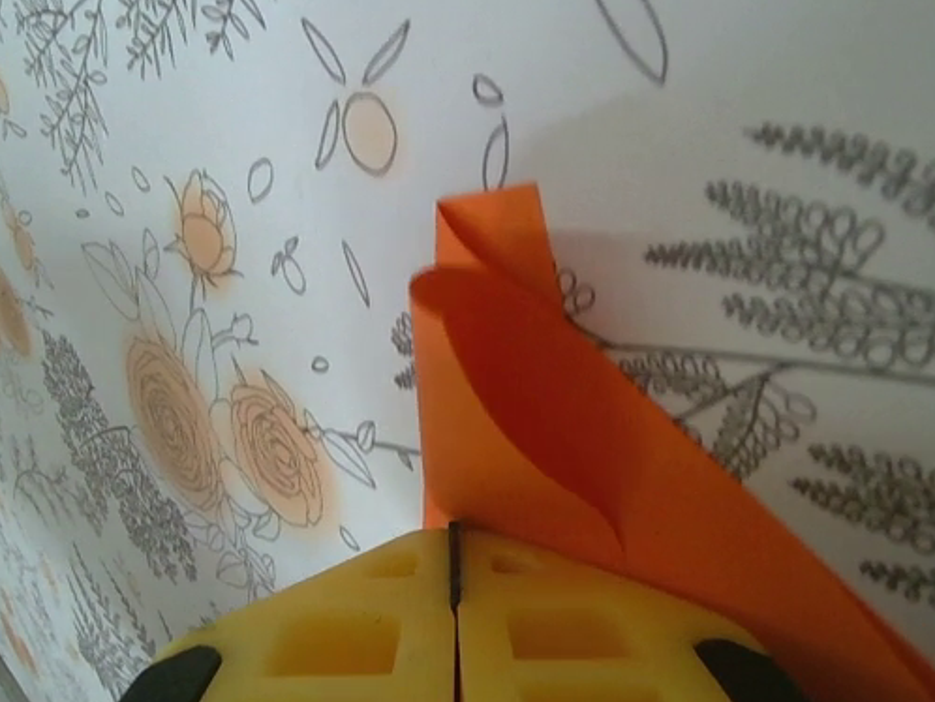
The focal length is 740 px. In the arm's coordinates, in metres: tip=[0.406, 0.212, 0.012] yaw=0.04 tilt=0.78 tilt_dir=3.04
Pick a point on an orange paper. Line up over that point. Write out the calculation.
Orange paper: at (547, 451)
Where the gripper would land: (465, 553)
Error right in the picture: about 0.015 m
Error up in the picture: about 0.023 m
Picture right, in the arm's axes = (cos(yaw), sin(yaw)) = (cos(0.04), sin(0.04)) = (0.999, 0.040)
Picture up, in the arm's axes = (-sin(yaw), cos(yaw)) = (-0.040, 0.999)
Move = error right * picture right + error up * picture up = 0.015 * (0.999, 0.040) + 0.023 * (-0.040, 0.999) = (0.014, 0.024) m
New position = tip + move = (0.406, 0.212) + (0.014, 0.024) = (0.420, 0.236) m
Length of the move = sqrt(0.014^2 + 0.024^2) = 0.028 m
Lined up before the move (within 0.02 m)? 0.028 >= 0.02, so no
